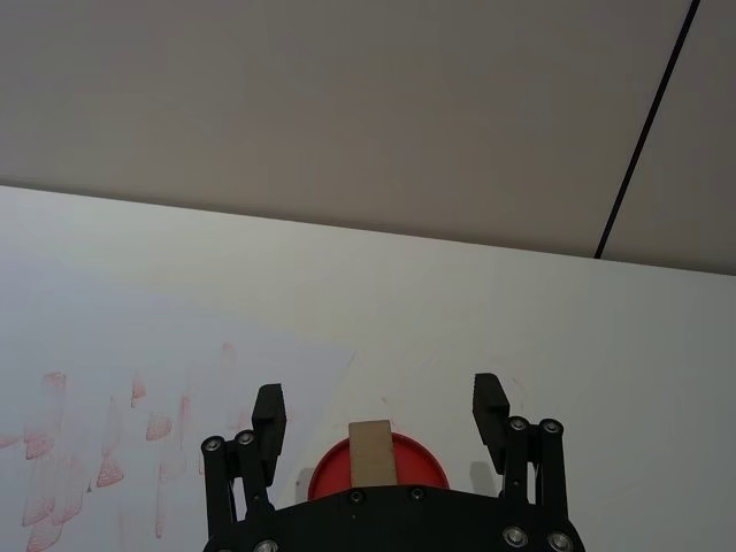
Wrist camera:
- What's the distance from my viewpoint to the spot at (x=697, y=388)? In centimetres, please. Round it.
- 27 centimetres.
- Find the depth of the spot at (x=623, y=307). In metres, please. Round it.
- 0.31 metres.
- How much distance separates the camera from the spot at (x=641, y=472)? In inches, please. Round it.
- 9 inches.
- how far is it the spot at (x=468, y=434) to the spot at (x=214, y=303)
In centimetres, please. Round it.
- 19 centimetres.
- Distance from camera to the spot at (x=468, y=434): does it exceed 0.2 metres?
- Yes.
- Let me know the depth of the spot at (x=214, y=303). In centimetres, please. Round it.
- 32 centimetres.
